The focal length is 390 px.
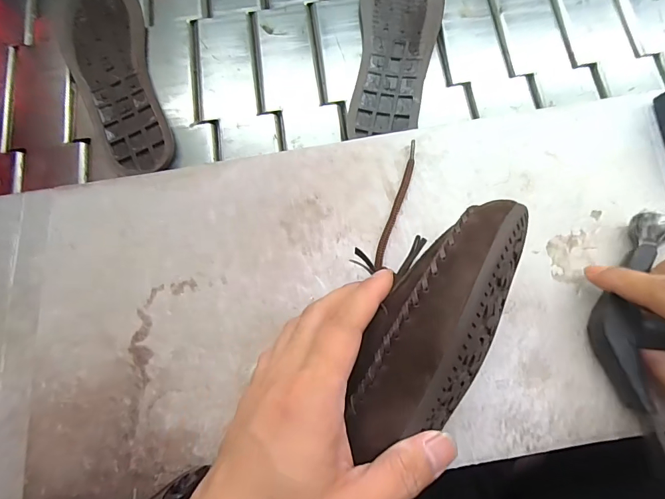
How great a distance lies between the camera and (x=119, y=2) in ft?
1.383

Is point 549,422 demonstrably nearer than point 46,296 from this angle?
Yes

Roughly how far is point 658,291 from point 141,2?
1.747ft

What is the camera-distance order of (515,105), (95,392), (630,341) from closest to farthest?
(630,341), (95,392), (515,105)

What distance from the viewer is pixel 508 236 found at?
0.704 feet

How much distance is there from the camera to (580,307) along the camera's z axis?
0.286m

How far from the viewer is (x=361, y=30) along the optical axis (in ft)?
1.353

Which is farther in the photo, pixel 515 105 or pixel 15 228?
pixel 515 105

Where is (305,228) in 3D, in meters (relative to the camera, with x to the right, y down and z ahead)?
(-0.021, -0.016, 0.305)

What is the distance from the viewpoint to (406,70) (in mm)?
391

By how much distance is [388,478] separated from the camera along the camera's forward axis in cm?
18.0

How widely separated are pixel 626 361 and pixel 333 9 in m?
0.412

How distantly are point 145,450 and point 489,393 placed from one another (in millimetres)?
241

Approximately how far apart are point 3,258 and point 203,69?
0.251 m

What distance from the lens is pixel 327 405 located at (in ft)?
0.589

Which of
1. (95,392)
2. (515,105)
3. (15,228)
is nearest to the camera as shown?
(95,392)

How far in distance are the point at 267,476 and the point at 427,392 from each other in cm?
8.8

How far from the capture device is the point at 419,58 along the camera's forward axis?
392 mm

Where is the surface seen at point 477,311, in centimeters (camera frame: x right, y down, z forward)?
(7.5, 3.2, 20.3)

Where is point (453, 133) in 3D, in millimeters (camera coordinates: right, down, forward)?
(100, -95, 326)

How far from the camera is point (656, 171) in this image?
0.309 meters

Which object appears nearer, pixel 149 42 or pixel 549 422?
pixel 549 422

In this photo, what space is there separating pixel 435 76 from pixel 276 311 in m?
0.287
